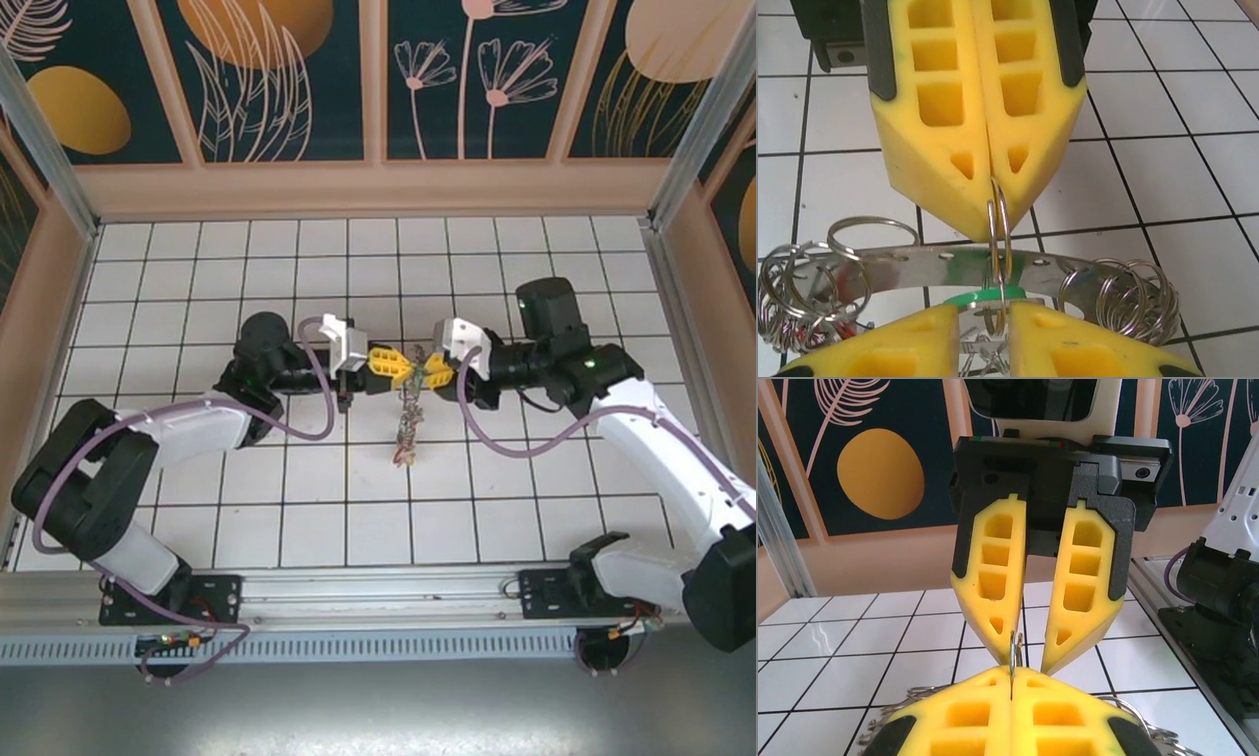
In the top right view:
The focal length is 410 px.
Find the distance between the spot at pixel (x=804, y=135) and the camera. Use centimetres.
Approximately 36.5 centimetres

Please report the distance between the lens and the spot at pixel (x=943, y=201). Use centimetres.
Approximately 9.5 centimetres

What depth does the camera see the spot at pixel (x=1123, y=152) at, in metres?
Approximately 0.429 metres

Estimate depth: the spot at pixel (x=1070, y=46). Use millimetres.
Approximately 99 millimetres

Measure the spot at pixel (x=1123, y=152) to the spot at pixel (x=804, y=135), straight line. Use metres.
Approximately 0.313 metres

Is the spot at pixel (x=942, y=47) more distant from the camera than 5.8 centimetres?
Yes

